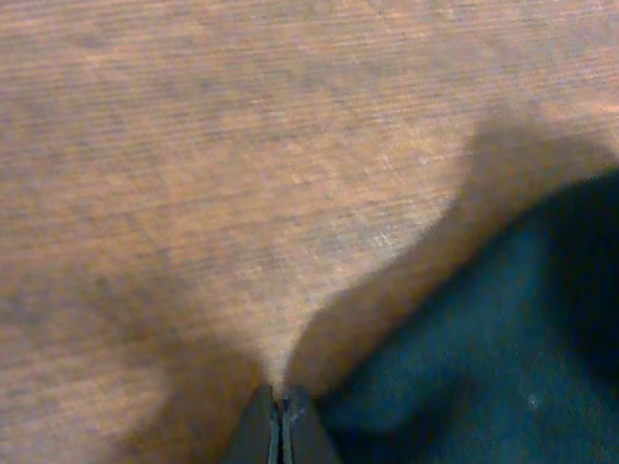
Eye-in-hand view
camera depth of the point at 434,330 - 10 cm
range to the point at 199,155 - 10 cm
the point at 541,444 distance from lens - 11 cm
